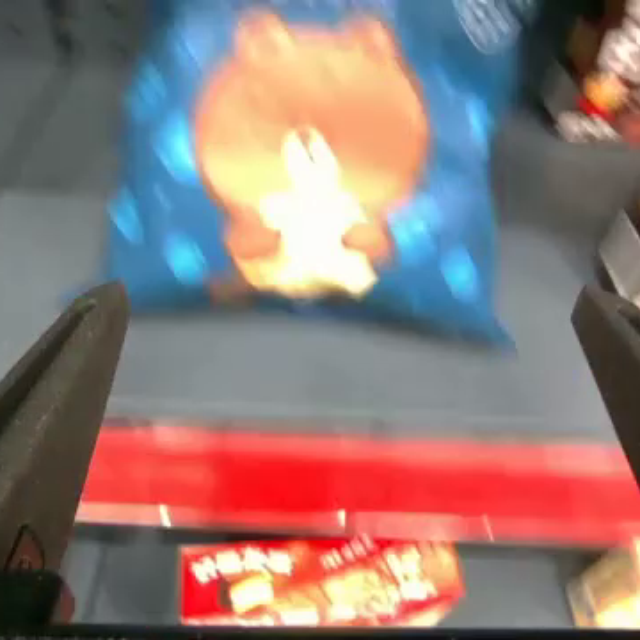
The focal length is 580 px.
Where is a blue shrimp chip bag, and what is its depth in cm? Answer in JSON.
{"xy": [303, 203], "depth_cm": 21.6}
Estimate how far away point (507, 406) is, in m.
0.251
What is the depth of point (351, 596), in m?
0.485
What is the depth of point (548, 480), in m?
0.245
